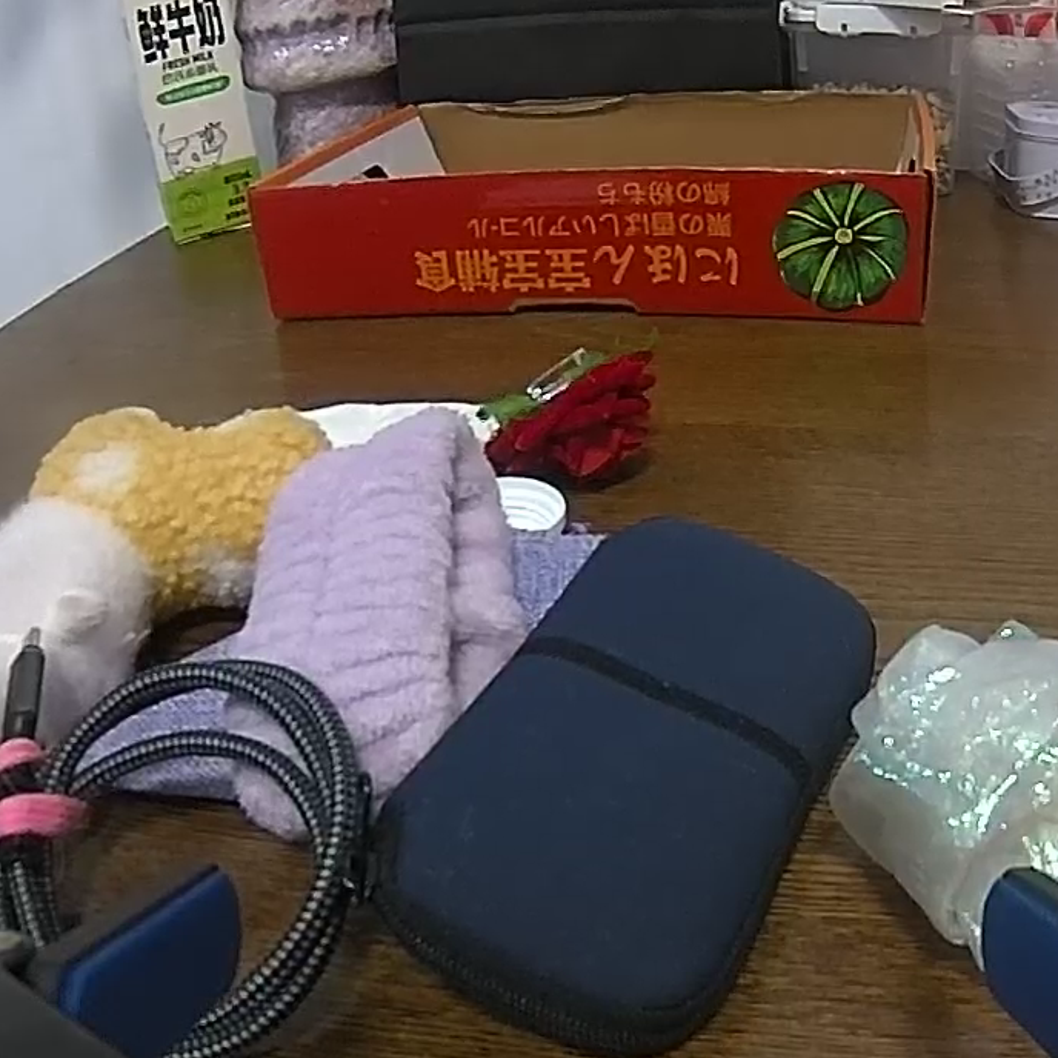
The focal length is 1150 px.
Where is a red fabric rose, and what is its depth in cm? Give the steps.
Location: (591, 422)
Opposite edges: (558, 391), (612, 472)
Size in the image = sqrt((612 - 558)^2 + (472 - 391)^2) = 97 px
Real size ≈ 3.2 cm
Depth = focal length * real size / size in the image = 1150 * 3.2 / 97 = 37.9 cm
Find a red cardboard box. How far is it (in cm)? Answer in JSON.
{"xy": [658, 200], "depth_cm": 48.1}
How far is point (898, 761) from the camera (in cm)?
20.2
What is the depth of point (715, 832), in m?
0.211
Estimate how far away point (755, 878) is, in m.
0.210
